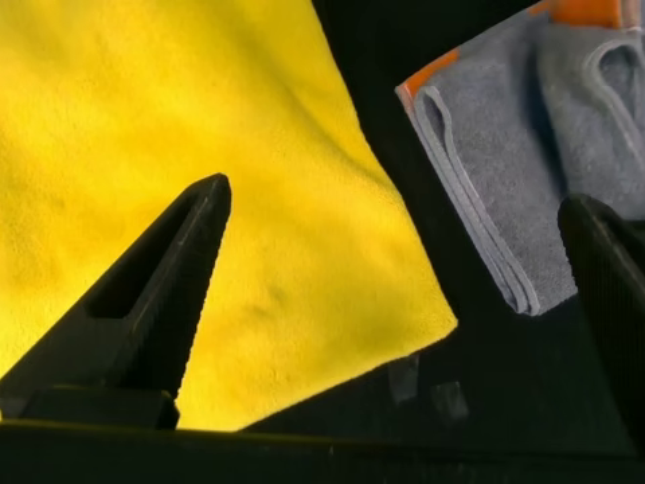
The surface at (x=559, y=293) lies at roughly 27.6 cm from the camera.
From the look of it, the surface at (x=233, y=405) is 24.9 cm from the camera.
Measured from the camera, the surface at (x=470, y=203) is 26.5 cm away.
Of the surface at (x=618, y=180) and the surface at (x=409, y=140), the more distant from the viewpoint is the surface at (x=409, y=140).
The surface at (x=543, y=434) is at a depth of 28.5 cm.
The camera is separated from the surface at (x=442, y=438) by 27.5 cm.
A straight line from the surface at (x=470, y=203) to the surface at (x=442, y=438) would be 15.2 cm long.
